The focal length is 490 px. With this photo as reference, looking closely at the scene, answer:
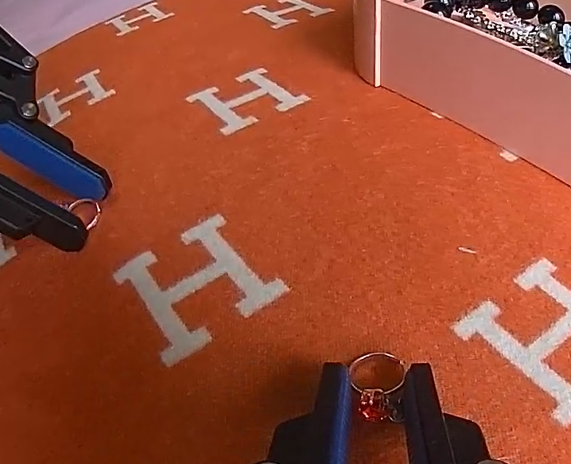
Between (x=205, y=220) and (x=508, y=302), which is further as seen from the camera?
(x=205, y=220)

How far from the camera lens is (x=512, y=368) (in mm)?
124

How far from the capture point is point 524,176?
0.580 feet

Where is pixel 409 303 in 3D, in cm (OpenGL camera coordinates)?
(3.8, -2.2, -14.4)

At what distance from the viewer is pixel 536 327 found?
0.430ft

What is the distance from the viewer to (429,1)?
0.211 meters

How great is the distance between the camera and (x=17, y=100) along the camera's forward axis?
178 millimetres

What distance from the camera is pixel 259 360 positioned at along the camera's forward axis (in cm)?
13.8

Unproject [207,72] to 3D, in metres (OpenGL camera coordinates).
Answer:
(-0.046, 0.089, -0.260)

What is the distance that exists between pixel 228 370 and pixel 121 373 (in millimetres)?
35

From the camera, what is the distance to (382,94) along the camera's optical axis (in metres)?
0.225

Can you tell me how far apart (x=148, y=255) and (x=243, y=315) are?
0.153 feet

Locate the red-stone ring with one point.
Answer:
(378, 391)

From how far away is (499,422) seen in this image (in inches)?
4.47

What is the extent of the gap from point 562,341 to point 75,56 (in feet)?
1.119

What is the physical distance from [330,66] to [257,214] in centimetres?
11.1

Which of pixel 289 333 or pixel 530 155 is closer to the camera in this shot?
pixel 289 333

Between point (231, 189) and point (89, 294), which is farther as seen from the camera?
point (231, 189)
